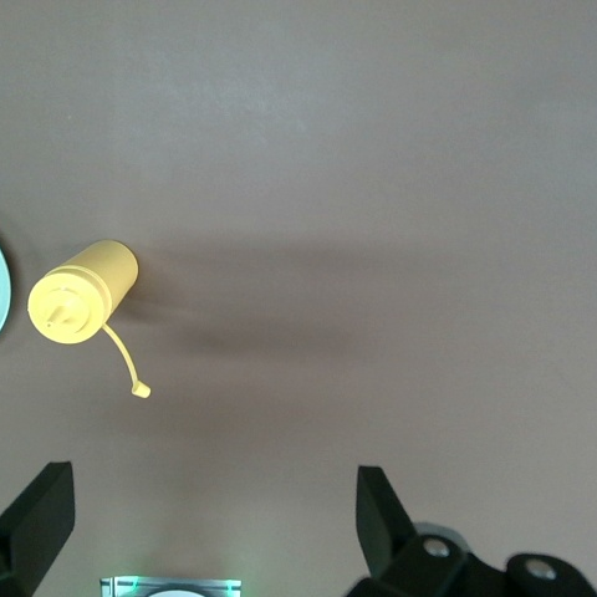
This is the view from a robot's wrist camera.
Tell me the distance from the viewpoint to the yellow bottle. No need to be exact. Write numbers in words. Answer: Thirty-eight centimetres
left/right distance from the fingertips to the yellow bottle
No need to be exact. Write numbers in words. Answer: Left by thirteen centimetres
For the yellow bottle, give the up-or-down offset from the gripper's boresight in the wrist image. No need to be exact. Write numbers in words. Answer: Up by three centimetres
